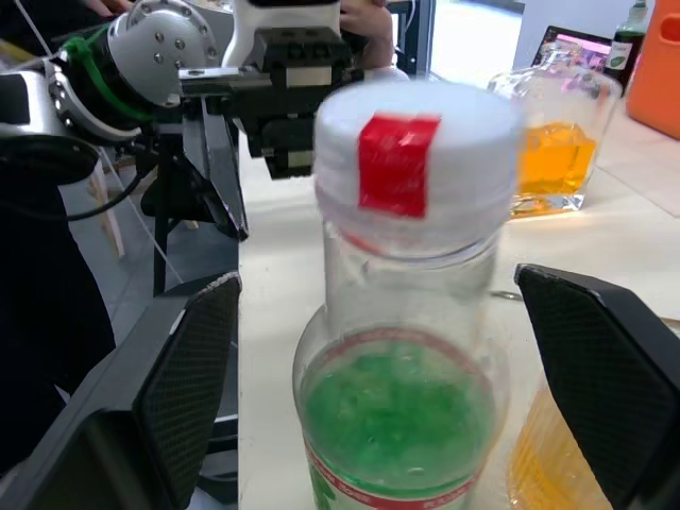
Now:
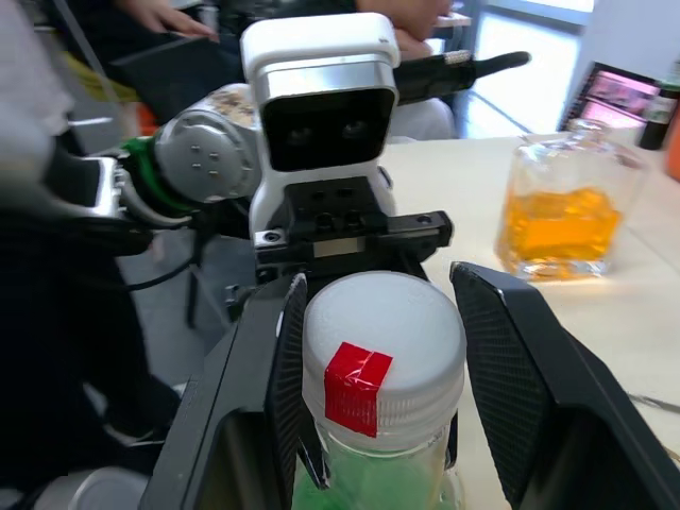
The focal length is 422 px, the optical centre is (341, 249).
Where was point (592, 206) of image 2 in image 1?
[566, 135]
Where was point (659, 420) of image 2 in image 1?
hidden
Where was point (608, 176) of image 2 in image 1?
[581, 102]
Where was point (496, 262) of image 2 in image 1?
hidden
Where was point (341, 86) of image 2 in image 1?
out of view
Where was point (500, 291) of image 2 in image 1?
on the gripper
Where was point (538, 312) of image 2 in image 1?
on the gripper
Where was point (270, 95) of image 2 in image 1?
out of view
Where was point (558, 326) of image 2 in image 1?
on the gripper
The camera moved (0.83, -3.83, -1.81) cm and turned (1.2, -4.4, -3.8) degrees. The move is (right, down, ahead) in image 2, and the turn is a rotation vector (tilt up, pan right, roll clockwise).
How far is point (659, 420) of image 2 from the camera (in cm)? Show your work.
Match in image 1: hidden, so can't triangulate
Depth by eye ≈ 27.4 cm
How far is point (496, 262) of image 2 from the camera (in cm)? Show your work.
Match in image 1: hidden, so can't triangulate
Depth by eye ≈ 41.5 cm
